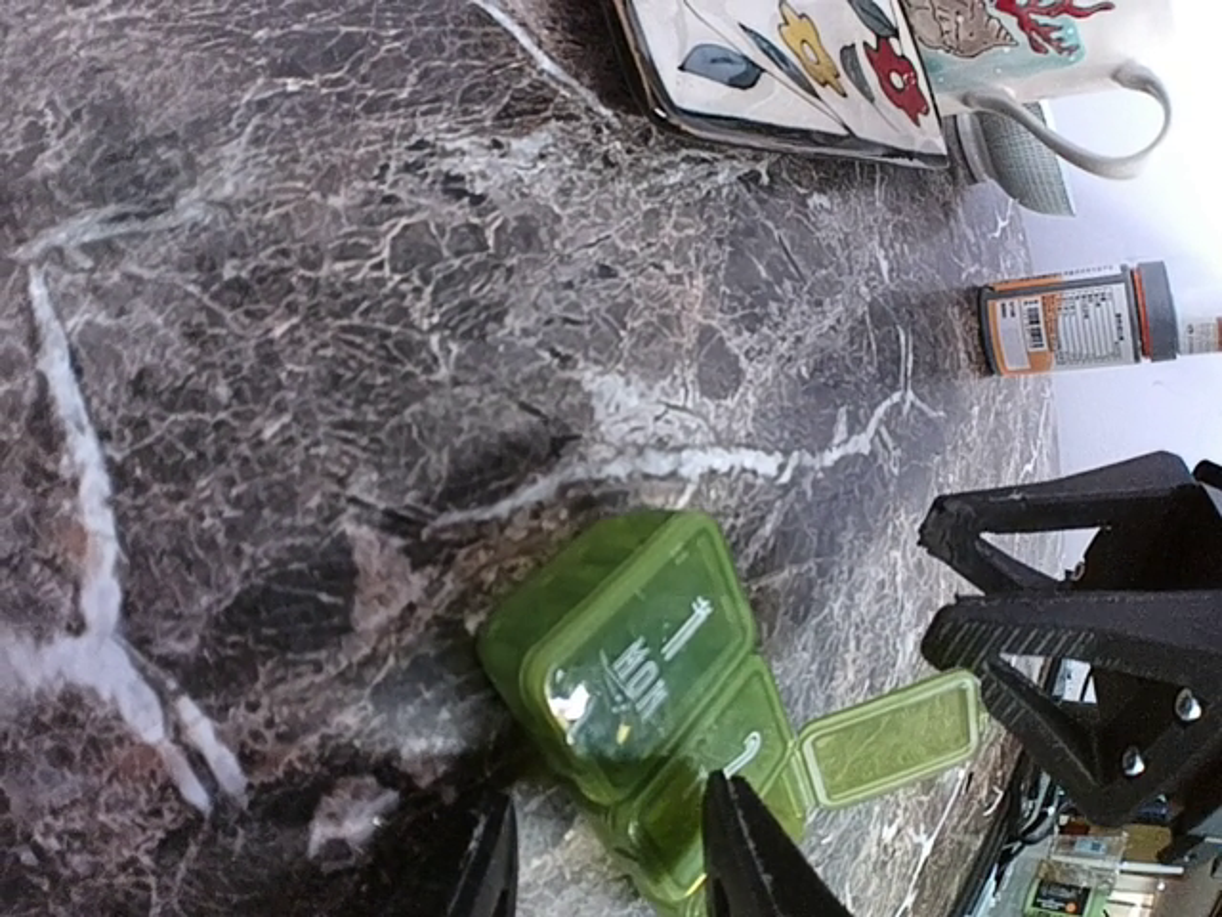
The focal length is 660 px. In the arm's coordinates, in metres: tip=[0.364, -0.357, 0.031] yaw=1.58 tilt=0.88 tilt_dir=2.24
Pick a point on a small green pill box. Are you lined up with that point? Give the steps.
Small green pill box: pixel (640, 660)
Going straight down, the gripper lands at: (610, 808)
Gap right in the picture ~ -0.002 m
Gap up in the picture ~ 0.026 m
Picture right, in the arm's axes = (cos(yaw), sin(yaw)) = (cos(1.58), sin(1.58)) = (-0.009, 1.000)
Picture up, in the arm's axes = (-sin(yaw), cos(yaw)) = (-1.000, -0.009)
Move = gap right * picture right + gap up * picture up = -0.002 * (-0.009, 1.000) + 0.026 * (-1.000, -0.009) = (-0.026, -0.002) m
Target = tip + move = (0.364, -0.357) + (-0.026, -0.002) = (0.338, -0.359) m
Distance to move = sqrt((-0.026)**2 + (-0.002)**2) = 0.026 m
Lined up (within 0.02 m)? 0.026 >= 0.02, so no
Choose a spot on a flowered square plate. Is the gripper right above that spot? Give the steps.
Flowered square plate: pixel (802, 77)
Going straight down, the gripper lands at: (610, 808)
Gap right in the picture ~ 0.074 m
Gap up in the picture ~ 0.162 m
Picture right, in the arm's axes = (cos(yaw), sin(yaw)) = (cos(1.58), sin(1.58)) = (-0.009, 1.000)
Picture up, in the arm's axes = (-sin(yaw), cos(yaw)) = (-1.000, -0.009)
Move = gap right * picture right + gap up * picture up = 0.074 * (-0.009, 1.000) + 0.162 * (-1.000, -0.009) = (-0.163, 0.073) m
Target = tip + move = (0.364, -0.357) + (-0.163, 0.073) = (0.201, -0.284) m
Distance to move = sqrt((-0.163)**2 + 0.073**2) = 0.179 m
Lined up (within 0.02 m)? 0.179 >= 0.02, so no
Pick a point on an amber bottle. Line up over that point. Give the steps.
Amber bottle: pixel (1070, 321)
Going straight down, the gripper lands at: (610, 808)
Gap right in the picture ~ 0.282 m
Gap up in the picture ~ 0.131 m
Picture right, in the arm's axes = (cos(yaw), sin(yaw)) = (cos(1.58), sin(1.58)) = (-0.009, 1.000)
Picture up, in the arm's axes = (-sin(yaw), cos(yaw)) = (-1.000, -0.009)
Move = gap right * picture right + gap up * picture up = 0.282 * (-0.009, 1.000) + 0.131 * (-1.000, -0.009) = (-0.134, 0.281) m
Target = tip + move = (0.364, -0.357) + (-0.134, 0.281) = (0.230, -0.076) m
Distance to move = sqrt((-0.134)**2 + 0.281**2) = 0.311 m
Lined up to begin with (within 0.02 m)? 0.311 >= 0.02, so no
